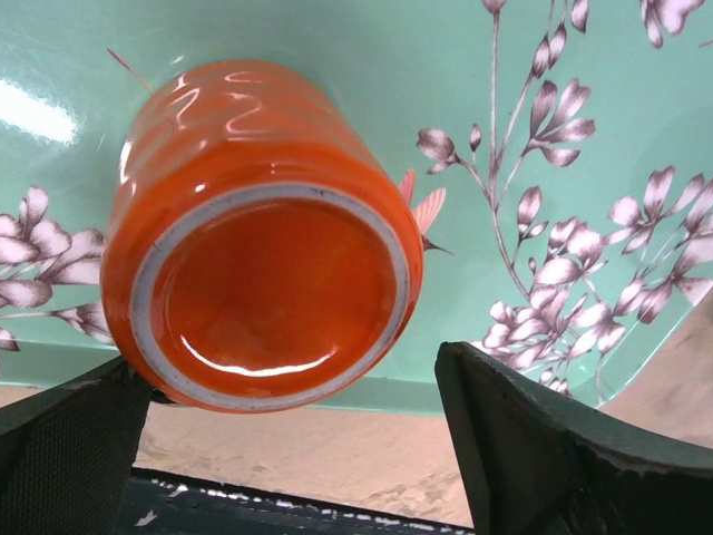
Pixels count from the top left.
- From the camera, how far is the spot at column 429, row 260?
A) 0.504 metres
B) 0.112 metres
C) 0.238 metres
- C
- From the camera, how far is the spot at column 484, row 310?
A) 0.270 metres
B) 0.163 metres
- A
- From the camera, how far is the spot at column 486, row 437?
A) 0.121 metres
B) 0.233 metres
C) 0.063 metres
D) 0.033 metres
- A
